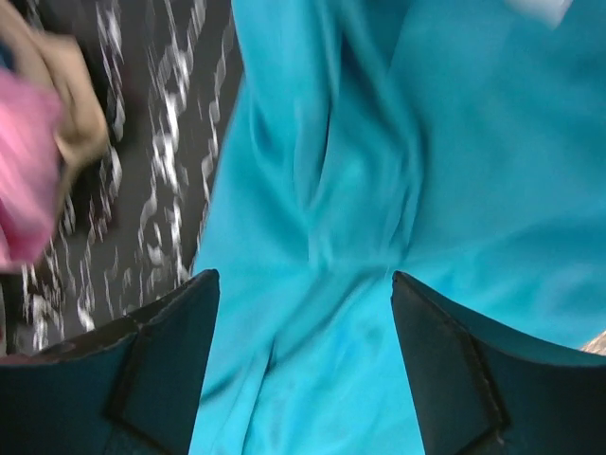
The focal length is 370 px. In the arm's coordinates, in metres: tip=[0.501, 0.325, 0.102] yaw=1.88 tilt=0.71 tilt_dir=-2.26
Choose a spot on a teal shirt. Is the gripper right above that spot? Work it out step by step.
Teal shirt: pixel (331, 238)
Going straight down, the gripper lands at: (350, 238)
Error right in the picture ~ -0.011 m
Error up in the picture ~ -0.001 m
Picture right, in the arm's axes = (cos(yaw), sin(yaw)) = (cos(1.88), sin(1.88)) = (-0.304, 0.953)
Picture up, in the arm's axes = (-sin(yaw), cos(yaw)) = (-0.953, -0.304)
Move = error right * picture right + error up * picture up = -0.011 * (-0.304, 0.953) + (-0.001) * (-0.953, -0.304) = (0.004, -0.010) m
Target = tip + move = (0.501, 0.325) + (0.004, -0.010) = (0.505, 0.315) m
Distance to move = sqrt(0.004**2 + (-0.010)**2) = 0.011 m
Lined up (within 0.02 m)? 0.011 < 0.02, so yes
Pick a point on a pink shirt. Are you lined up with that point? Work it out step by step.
Pink shirt: pixel (24, 171)
Going straight down, the gripper lands at: (350, 238)
Error right in the picture ~ -0.257 m
Error up in the picture ~ 0.028 m
Picture right, in the arm's axes = (cos(yaw), sin(yaw)) = (cos(1.88), sin(1.88)) = (-0.304, 0.953)
Picture up, in the arm's axes = (-sin(yaw), cos(yaw)) = (-0.953, -0.304)
Move = error right * picture right + error up * picture up = -0.257 * (-0.304, 0.953) + 0.028 * (-0.953, -0.304) = (0.051, -0.253) m
Target = tip + move = (0.501, 0.325) + (0.051, -0.253) = (0.552, 0.072) m
Distance to move = sqrt(0.051**2 + (-0.253)**2) = 0.258 m
Lined up (within 0.02 m)? 0.258 >= 0.02, so no
